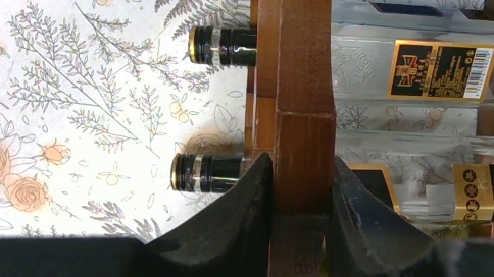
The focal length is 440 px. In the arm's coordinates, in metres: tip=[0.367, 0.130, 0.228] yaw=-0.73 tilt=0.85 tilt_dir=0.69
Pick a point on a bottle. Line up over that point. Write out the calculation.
Bottle: at (423, 57)
Spot straight below the gripper: (299, 163)
Gap right in the image ≈ 0.107 m
Gap up in the image ≈ 0.046 m
Image right, in the arm's axes = (cos(yaw), sin(yaw)) = (cos(-0.73), sin(-0.73)) = (0.745, -0.667)
Image up, in the arm's axes = (-sin(yaw), cos(yaw)) = (0.667, 0.745)
Move = gap right * image right + gap up * image up = 0.107 * (0.745, -0.667) + 0.046 * (0.667, 0.745) = (0.110, -0.037) m
Goal = tip + move = (0.367, 0.130) + (0.110, -0.037) = (0.477, 0.093) m
Length of the move = sqrt(0.110^2 + (-0.037)^2) = 0.116 m
Lined up before the move (within 0.02 m)? 0.116 >= 0.02, so no
